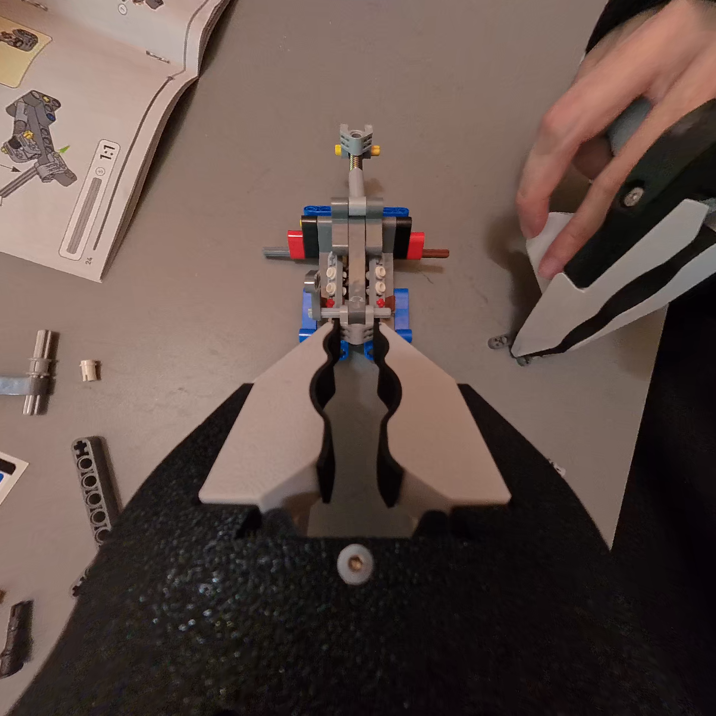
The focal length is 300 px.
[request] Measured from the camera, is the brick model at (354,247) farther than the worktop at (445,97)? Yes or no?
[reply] no
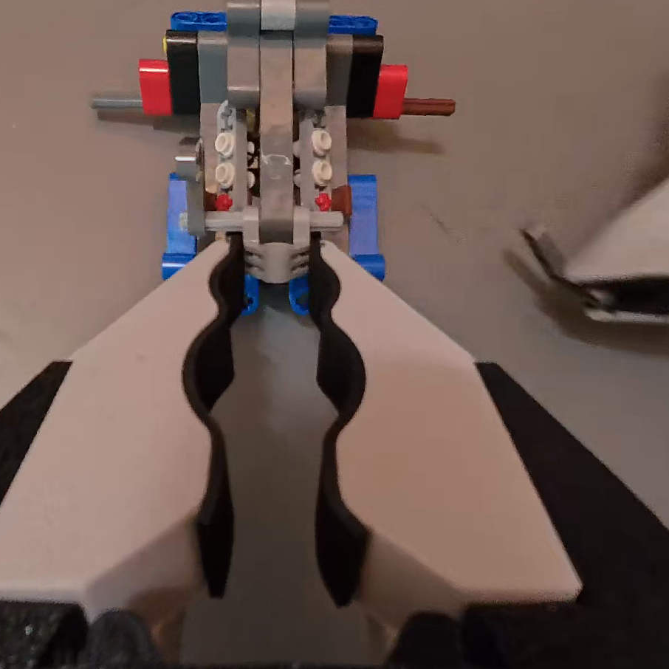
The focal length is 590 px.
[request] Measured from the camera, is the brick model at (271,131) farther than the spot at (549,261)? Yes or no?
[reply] no
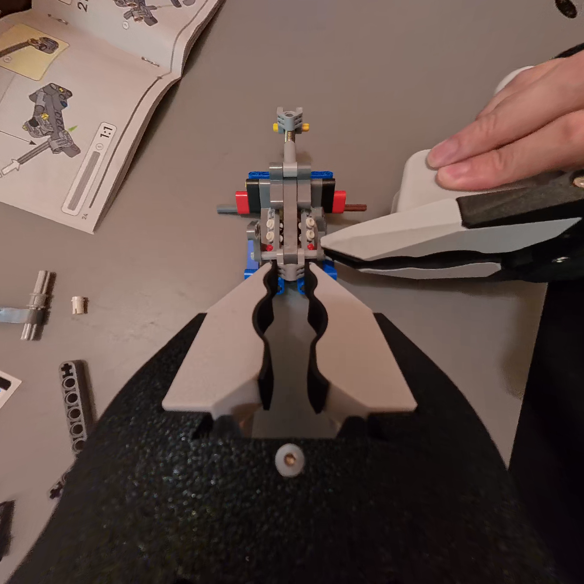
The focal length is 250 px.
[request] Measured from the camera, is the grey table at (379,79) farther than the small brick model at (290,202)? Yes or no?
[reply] yes
